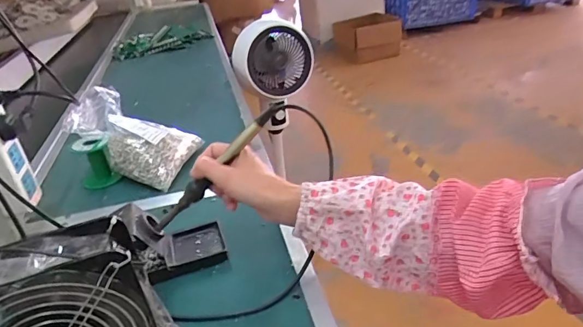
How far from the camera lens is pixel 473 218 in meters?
0.384

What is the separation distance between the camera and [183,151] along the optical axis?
69.6cm

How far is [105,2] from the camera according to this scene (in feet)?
6.942

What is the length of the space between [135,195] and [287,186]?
325 millimetres

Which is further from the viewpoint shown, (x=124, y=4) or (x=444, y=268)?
(x=124, y=4)

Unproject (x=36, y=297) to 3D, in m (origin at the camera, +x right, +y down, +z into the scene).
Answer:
(-0.184, 0.097, 0.305)

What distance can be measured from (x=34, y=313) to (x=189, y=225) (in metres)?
0.255

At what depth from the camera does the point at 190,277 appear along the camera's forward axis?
1.595 feet

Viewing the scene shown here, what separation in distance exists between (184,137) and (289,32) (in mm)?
644

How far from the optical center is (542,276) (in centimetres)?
33.6

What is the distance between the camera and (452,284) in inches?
16.17

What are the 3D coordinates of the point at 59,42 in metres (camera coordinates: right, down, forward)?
(-0.714, -0.372, 1.296)

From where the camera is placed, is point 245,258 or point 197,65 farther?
point 197,65

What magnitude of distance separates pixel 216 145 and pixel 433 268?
0.265 meters

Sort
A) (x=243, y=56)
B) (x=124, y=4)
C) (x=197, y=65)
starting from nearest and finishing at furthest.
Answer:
1. (x=243, y=56)
2. (x=197, y=65)
3. (x=124, y=4)

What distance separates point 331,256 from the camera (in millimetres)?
432

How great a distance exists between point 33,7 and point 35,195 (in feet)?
3.638

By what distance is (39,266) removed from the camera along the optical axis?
299mm

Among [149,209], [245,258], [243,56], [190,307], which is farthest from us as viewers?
[243,56]

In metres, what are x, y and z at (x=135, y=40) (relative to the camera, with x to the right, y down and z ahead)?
(-0.529, -0.418, 1.430)

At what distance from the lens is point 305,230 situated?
1.406ft

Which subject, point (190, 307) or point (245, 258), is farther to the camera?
point (245, 258)

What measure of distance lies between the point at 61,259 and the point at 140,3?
212.3cm
